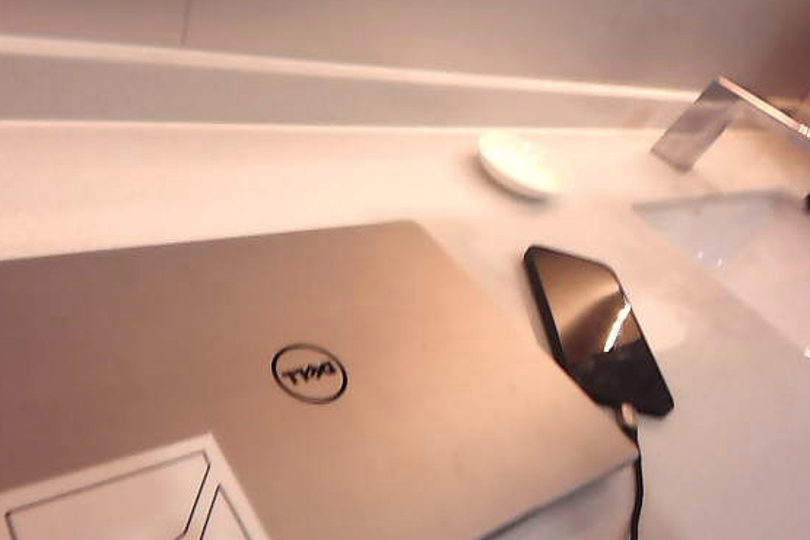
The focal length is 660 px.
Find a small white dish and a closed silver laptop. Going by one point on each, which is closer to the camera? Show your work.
Small white dish: pixel (524, 164), depth ~ 67.5 cm
Closed silver laptop: pixel (251, 402), depth ~ 31.4 cm
Depths: 31.4 < 67.5
Closer: closed silver laptop
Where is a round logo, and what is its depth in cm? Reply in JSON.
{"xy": [310, 374], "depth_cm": 34.0}
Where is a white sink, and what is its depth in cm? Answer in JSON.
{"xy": [747, 241], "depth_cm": 74.5}
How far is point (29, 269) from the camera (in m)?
0.328
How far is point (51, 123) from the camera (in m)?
0.461
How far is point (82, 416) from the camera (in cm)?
27.8
